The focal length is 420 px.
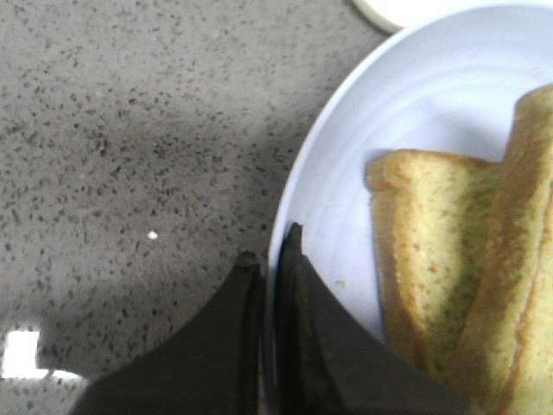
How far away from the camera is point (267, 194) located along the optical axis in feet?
0.535

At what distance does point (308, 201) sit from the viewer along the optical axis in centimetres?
15.5

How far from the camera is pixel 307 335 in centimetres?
7.9

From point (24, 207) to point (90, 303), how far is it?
3.9 cm

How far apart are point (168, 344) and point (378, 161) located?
112 millimetres

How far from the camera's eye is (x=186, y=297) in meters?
0.151

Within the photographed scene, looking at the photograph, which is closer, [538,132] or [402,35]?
[538,132]

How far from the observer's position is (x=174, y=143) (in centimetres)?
15.9

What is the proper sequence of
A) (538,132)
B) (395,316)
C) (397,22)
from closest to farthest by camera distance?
(538,132) → (395,316) → (397,22)

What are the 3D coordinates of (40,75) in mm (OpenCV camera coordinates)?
(-85, -40, 153)

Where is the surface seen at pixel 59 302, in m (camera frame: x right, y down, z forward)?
(-0.073, 0.038, 0.143)

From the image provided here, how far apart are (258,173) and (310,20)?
6.9 centimetres

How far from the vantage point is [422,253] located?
14.6 cm

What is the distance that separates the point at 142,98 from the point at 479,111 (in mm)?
144

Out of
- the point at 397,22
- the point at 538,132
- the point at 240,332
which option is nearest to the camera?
the point at 240,332

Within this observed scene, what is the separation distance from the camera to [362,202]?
16.7cm

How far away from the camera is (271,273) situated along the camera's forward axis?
0.388ft

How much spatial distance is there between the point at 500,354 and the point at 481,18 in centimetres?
12.3

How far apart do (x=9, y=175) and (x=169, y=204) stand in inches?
2.12

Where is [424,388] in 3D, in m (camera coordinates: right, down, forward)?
(0.021, 0.029, 0.062)

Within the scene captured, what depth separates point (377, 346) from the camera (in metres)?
0.075

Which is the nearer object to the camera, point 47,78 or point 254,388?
point 254,388
